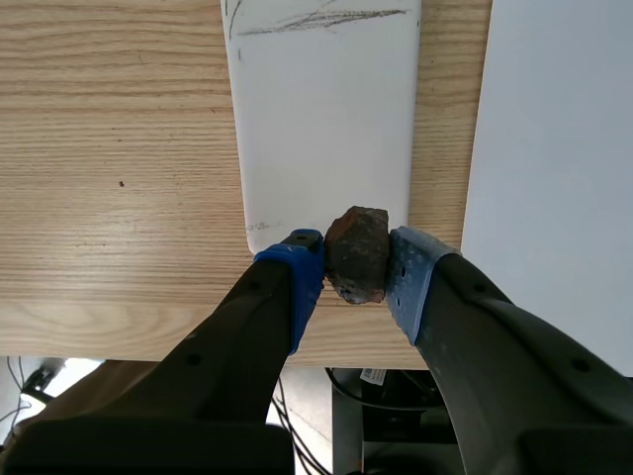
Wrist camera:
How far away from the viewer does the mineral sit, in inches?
The mineral lies at roughly 4.8 in from the camera.
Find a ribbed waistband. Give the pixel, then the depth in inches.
I'd need a view that shows the ribbed waistband, and this one doesn't.
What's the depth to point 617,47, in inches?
The range from the camera to point 617,47 is 4.9 in.
